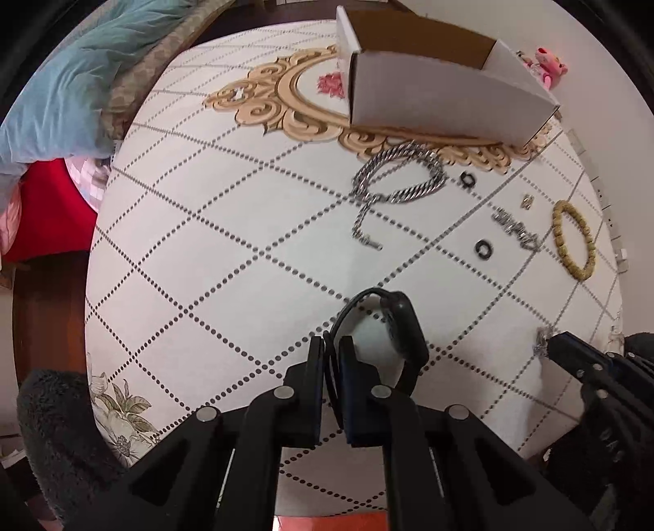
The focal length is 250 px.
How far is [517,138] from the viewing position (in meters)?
0.160

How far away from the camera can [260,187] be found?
162mm

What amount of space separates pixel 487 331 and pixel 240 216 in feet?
0.594

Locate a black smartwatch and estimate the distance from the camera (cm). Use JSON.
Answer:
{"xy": [403, 327], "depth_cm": 11.0}

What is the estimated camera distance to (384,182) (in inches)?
6.35

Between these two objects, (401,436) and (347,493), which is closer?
(401,436)

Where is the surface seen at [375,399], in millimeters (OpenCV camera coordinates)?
(15, 39, 72)

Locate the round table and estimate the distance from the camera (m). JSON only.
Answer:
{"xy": [204, 245], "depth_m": 0.153}

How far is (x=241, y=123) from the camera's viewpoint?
17.7 cm

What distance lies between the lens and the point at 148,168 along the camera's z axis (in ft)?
0.559

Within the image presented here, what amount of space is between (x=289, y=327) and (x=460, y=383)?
11.3 centimetres

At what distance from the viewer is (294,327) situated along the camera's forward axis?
14.2 centimetres

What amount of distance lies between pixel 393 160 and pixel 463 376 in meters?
0.156

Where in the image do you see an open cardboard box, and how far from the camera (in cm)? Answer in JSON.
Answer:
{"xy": [442, 94], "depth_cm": 13.0}

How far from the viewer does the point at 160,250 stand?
15.3cm

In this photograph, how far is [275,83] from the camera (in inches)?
7.44

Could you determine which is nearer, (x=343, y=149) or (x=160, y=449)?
(x=160, y=449)

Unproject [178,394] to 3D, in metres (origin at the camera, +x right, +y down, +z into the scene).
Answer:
(-0.101, 0.078, 0.133)

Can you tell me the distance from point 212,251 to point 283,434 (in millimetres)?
127

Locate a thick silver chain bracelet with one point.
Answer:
(399,180)

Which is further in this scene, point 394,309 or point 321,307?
point 321,307
